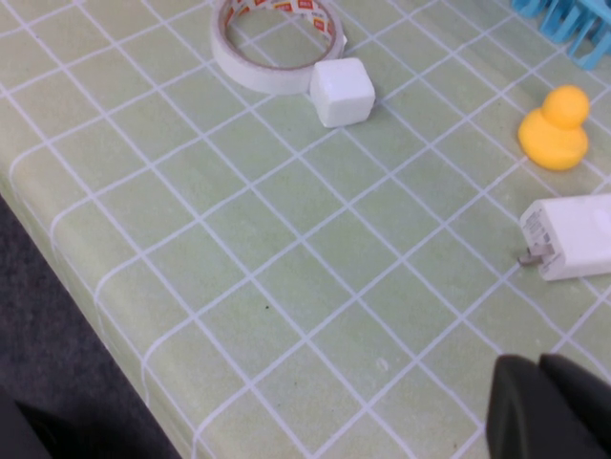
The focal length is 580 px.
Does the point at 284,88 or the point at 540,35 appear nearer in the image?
the point at 284,88

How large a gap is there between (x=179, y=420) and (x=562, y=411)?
246mm

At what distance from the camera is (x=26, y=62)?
15.54 inches

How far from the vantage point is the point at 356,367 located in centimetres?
32.0

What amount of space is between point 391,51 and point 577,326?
9.42 inches

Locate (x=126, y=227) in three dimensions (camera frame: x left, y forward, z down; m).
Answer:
(0.102, 0.345, -0.006)

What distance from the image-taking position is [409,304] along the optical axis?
0.34 m

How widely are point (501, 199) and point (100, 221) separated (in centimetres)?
25.9

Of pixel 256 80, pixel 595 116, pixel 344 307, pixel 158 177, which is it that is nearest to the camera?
pixel 344 307

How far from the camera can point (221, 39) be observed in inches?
15.98

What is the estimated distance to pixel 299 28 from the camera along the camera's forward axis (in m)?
0.45

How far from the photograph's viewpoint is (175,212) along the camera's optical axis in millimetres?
354

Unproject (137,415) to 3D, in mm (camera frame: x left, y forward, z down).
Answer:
(295, 1071, 330)

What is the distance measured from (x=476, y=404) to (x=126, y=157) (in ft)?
0.84

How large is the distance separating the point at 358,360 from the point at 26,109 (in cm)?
26.4

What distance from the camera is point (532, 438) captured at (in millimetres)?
82

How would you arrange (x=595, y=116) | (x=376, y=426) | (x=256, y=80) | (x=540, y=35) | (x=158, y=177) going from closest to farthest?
1. (x=376, y=426)
2. (x=158, y=177)
3. (x=256, y=80)
4. (x=595, y=116)
5. (x=540, y=35)

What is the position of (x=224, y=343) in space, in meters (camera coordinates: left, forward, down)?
(0.040, 0.316, 0.059)

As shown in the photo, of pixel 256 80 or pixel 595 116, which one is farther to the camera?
pixel 595 116

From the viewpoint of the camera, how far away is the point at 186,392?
30.0 cm

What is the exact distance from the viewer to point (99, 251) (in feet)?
1.10

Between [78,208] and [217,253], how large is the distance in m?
0.09

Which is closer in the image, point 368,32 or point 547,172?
point 547,172
